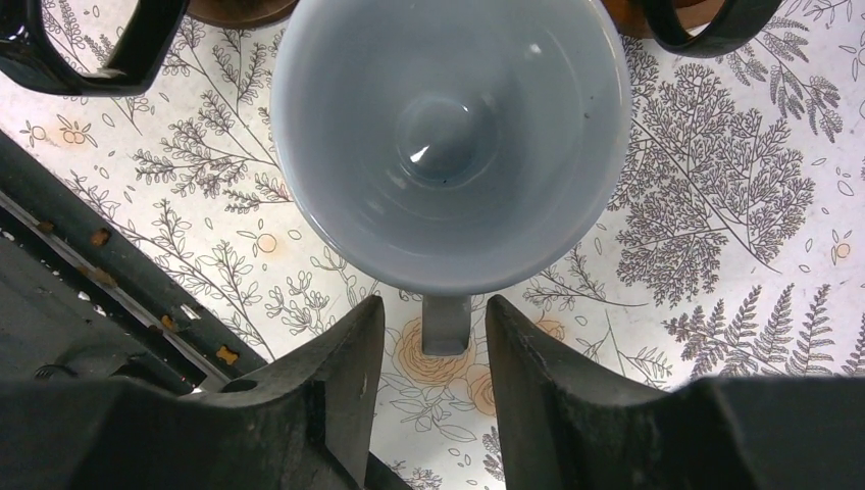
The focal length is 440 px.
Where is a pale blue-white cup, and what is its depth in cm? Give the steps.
Location: (443, 216)
Opposite edges: (286, 177), (616, 177)
Span in pixels = 616 - 286 = 330 px
Real span ≈ 7.9 cm
Distance = focal length * real span / span in pixels = 440 * 7.9 / 330 = 10.5 cm
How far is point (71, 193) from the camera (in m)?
0.21
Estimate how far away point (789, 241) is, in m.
0.22
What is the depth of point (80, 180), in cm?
19.8
